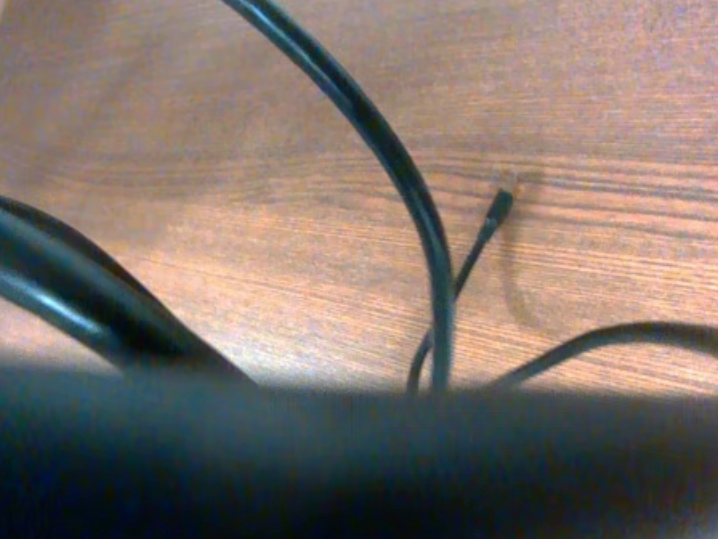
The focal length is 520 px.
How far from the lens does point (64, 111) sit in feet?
2.036

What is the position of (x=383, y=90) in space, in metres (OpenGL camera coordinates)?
(0.018, 0.126, -0.367)

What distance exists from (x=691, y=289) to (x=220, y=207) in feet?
1.104

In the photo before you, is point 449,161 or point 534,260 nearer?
point 534,260

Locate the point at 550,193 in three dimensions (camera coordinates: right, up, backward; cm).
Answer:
(10.6, 4.2, -28.6)

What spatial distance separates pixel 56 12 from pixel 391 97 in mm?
592

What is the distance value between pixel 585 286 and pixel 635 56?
12.9cm

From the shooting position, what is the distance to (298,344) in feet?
1.164

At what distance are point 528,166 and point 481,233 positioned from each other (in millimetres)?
46

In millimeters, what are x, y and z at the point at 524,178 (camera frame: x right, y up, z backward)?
(95, 52, -296)

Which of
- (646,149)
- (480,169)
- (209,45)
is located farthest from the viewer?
(209,45)

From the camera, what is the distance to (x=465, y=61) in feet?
1.105

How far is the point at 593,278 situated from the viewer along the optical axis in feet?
0.866

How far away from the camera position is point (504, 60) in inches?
12.66

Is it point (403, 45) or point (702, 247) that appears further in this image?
point (403, 45)

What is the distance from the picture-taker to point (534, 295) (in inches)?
10.94

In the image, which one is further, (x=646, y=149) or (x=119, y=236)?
(x=119, y=236)

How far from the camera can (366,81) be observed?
14.89 inches

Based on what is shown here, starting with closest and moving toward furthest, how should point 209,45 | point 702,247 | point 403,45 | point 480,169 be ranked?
point 702,247
point 480,169
point 403,45
point 209,45

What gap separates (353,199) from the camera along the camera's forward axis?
359mm

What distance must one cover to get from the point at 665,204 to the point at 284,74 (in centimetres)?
30.2

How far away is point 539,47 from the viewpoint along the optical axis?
1.021 ft

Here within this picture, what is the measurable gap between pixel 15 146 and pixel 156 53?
27.7 centimetres
